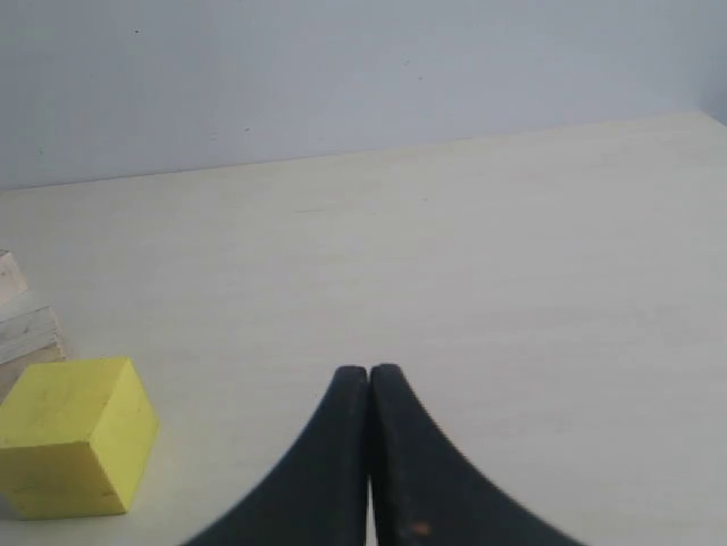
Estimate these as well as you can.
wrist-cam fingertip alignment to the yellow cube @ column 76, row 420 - left 14.0 cm; down 10.2 cm
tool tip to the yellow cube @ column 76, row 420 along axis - 13.3 cm
